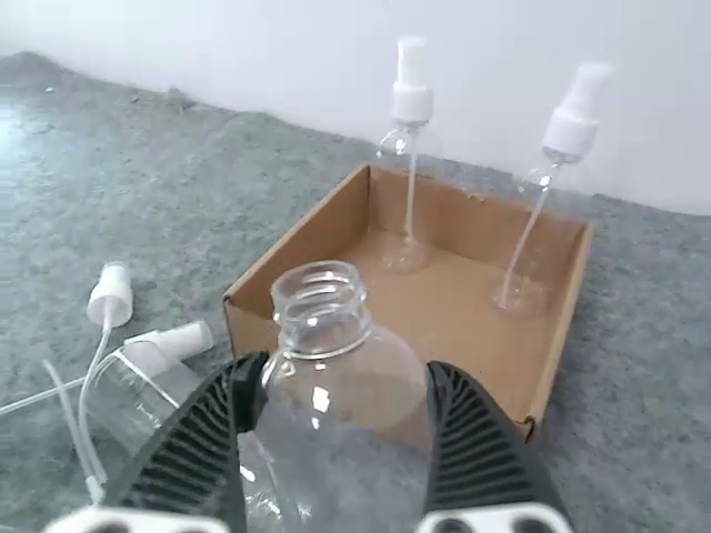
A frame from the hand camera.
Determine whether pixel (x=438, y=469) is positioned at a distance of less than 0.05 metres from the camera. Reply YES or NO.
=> NO.
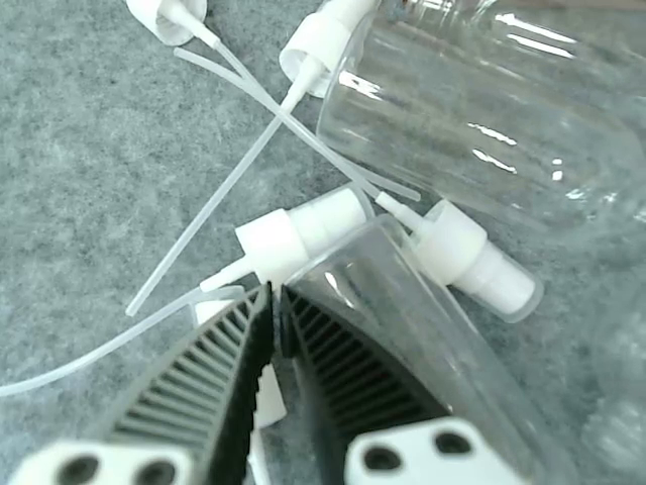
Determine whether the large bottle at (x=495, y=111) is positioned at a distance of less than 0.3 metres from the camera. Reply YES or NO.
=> YES.
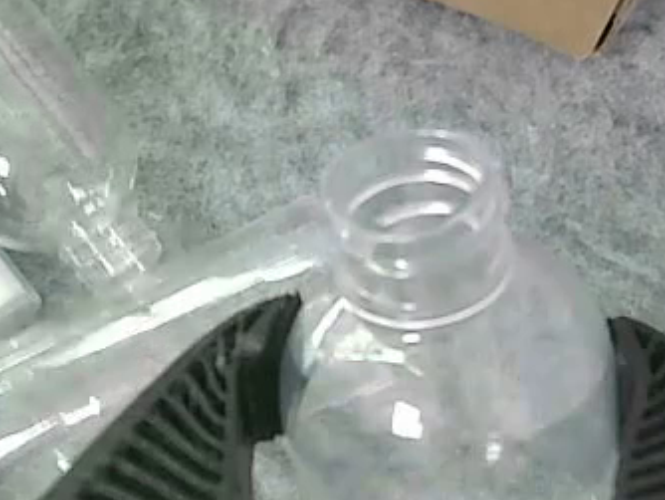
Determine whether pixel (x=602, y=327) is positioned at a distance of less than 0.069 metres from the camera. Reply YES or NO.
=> NO.
